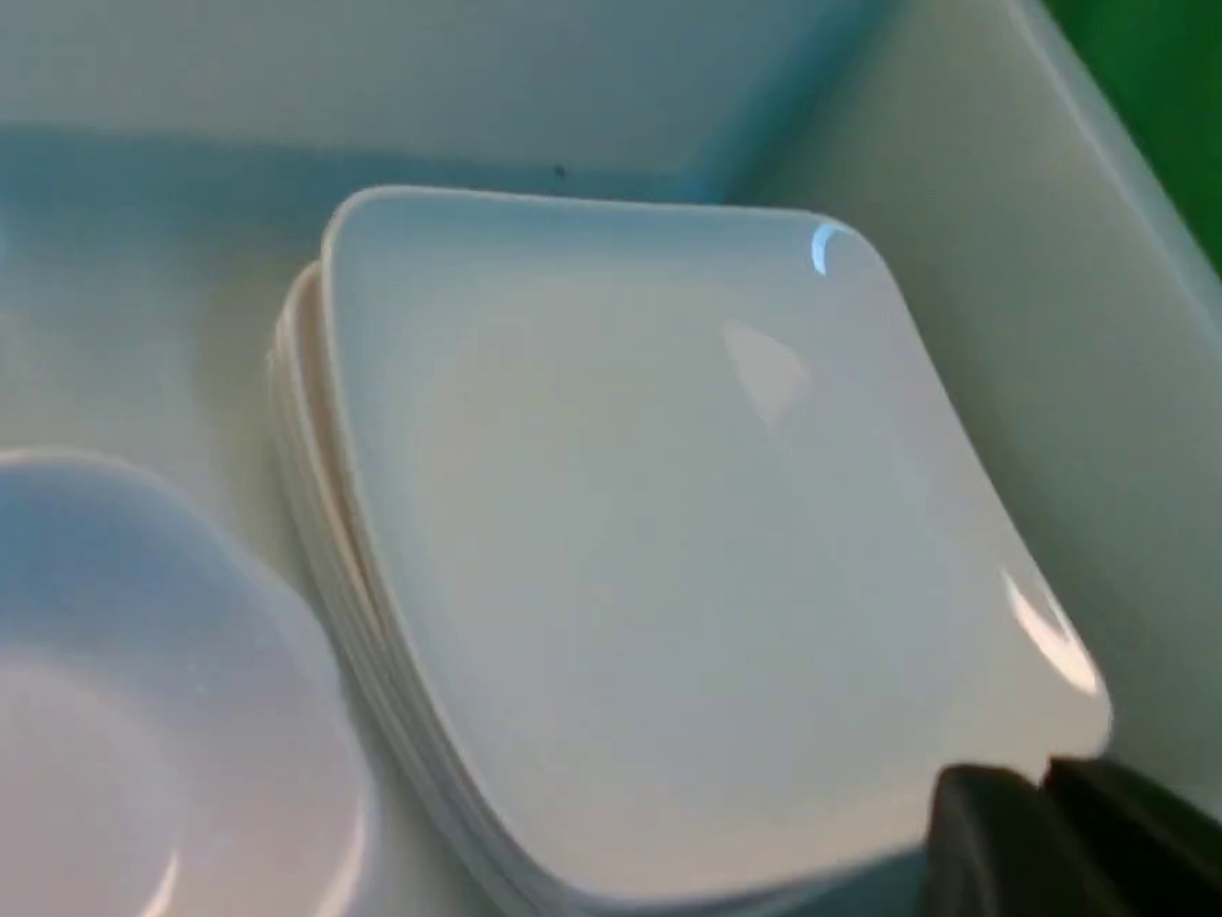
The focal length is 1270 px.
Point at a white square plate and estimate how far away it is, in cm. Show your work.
Location: (673, 562)
Edges: (476, 193), (835, 880)
Span in the image = √((835 − 476)² + (880 − 193)²) = 775 px
Actual span ≈ 22.4 cm
Distance = focal length × actual span / span in the image = 1270 × 22.4 / 775 = 36.7 cm
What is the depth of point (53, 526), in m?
0.240
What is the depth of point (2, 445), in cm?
34.8
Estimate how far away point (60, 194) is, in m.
0.393
